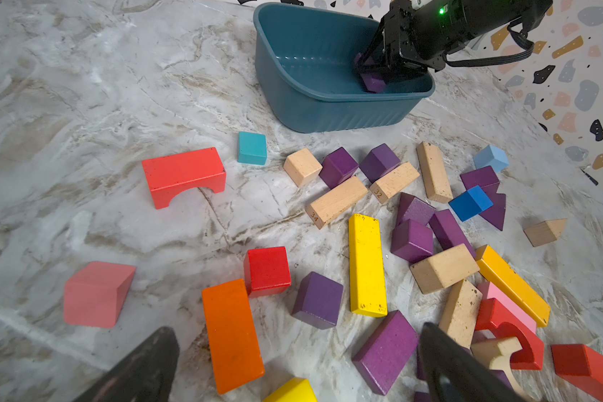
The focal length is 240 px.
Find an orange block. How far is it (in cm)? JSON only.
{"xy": [234, 345], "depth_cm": 15.2}
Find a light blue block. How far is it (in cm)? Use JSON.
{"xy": [251, 141], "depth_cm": 24.8}
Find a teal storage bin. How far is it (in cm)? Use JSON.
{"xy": [311, 42], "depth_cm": 35.9}
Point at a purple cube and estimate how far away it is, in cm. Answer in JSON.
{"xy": [320, 292], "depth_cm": 19.1}
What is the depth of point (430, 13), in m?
0.267
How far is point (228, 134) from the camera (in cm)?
26.1
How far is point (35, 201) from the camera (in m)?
0.177
